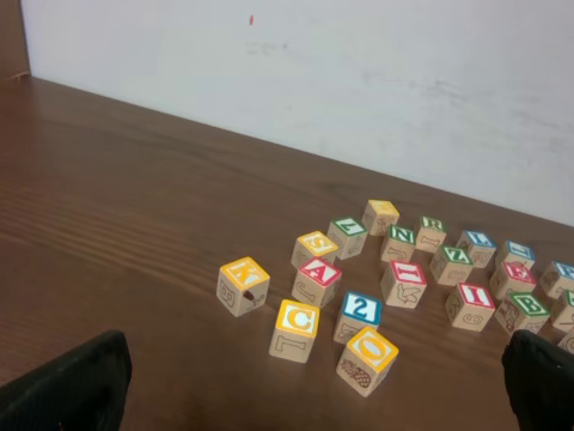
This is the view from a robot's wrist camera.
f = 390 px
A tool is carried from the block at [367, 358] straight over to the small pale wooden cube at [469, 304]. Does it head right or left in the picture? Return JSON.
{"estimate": "right"}

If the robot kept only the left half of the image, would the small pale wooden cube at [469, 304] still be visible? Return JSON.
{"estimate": "no"}

